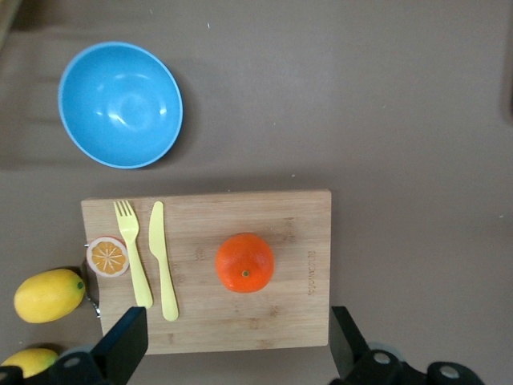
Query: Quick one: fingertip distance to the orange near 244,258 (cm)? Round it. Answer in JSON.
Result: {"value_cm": 21}
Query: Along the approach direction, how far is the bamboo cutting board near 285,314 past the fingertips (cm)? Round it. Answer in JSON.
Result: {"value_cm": 28}
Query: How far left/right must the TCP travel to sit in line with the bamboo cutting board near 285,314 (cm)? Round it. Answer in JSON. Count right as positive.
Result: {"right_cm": 5}
